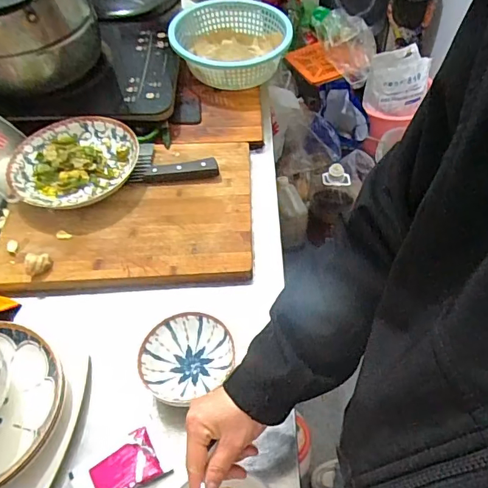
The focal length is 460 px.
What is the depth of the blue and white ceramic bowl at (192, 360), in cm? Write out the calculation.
Edges: (137, 359), (235, 359)
Physical size ~ 12.1 cm
Apparent size = 235 - 137 = 98 px
Distance from the camera = focal length * physical size / apparent size = 460 * 12.1 / 98 = 56.8 cm
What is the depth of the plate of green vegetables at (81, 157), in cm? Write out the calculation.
Edges: (8, 184), (138, 141)
Physical size ~ 22.2 cm
Apparent size = sqrt((138 - 8)**2 + (184 - 141)**2) = 137 px
Distance from the camera = focal length * physical size / apparent size = 460 * 22.2 / 137 = 74.5 cm
